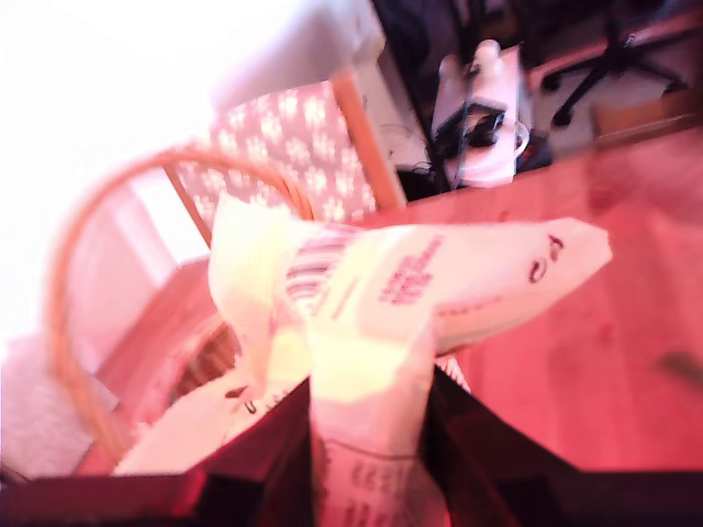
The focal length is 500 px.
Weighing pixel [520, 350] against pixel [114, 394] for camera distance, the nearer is pixel [520, 350].
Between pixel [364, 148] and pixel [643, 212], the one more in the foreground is pixel [643, 212].
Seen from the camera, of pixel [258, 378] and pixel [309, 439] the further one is pixel [258, 378].
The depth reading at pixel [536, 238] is 4 inches.
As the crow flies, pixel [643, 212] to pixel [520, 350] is 7 inches.
